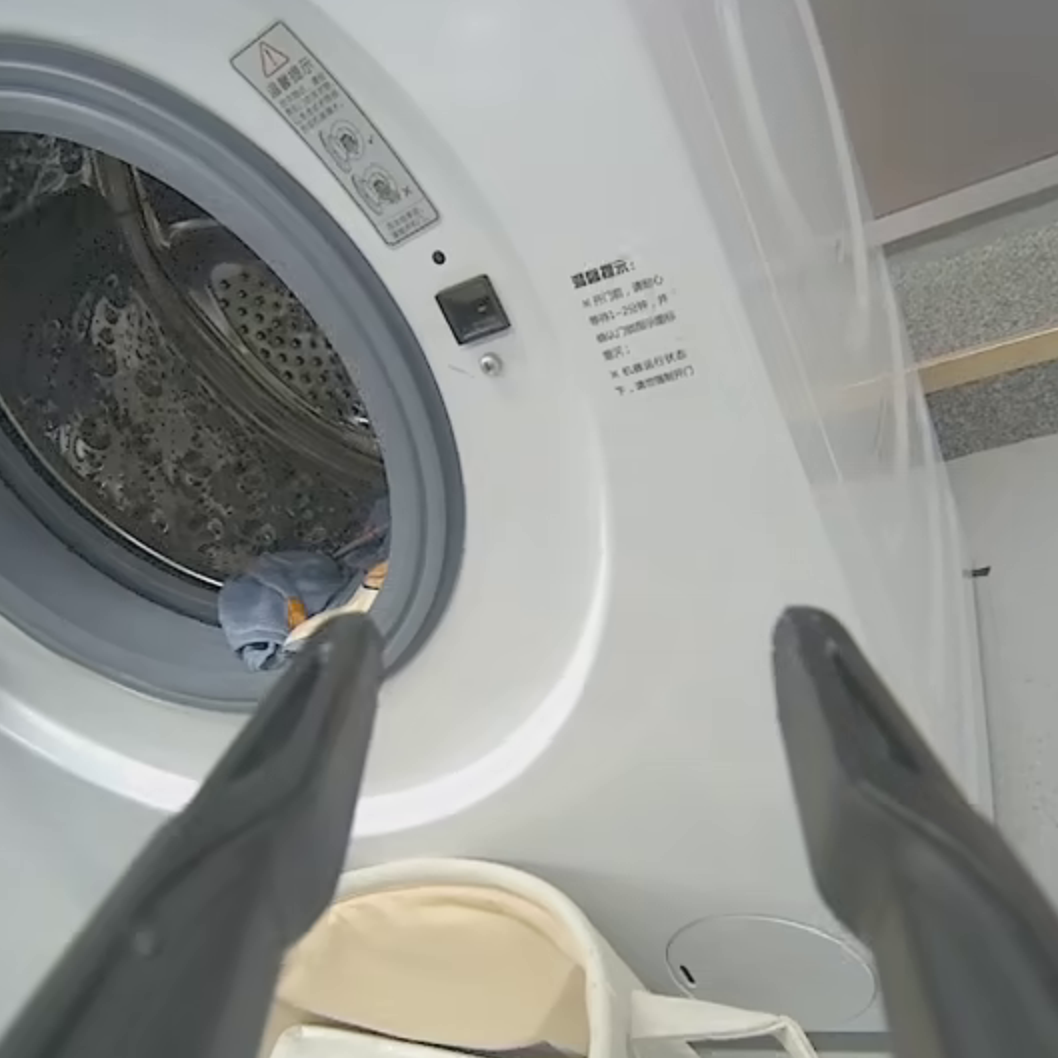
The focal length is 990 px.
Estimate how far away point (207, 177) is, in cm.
36.0
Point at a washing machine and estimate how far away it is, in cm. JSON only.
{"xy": [367, 133], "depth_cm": 34.0}
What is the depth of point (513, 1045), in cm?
55.8
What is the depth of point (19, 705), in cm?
59.2
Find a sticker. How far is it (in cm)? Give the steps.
Position in the image: (287, 73)
Opposite edges: (256, 40), (423, 231)
Size in the image = sqrt((423 - 256)**2 + (231 - 40)**2) = 254 px
Real size ~ 8.3 cm
Distance from the camera = focal length * real size / size in the image = 990 * 8.3 / 254 = 32.4 cm
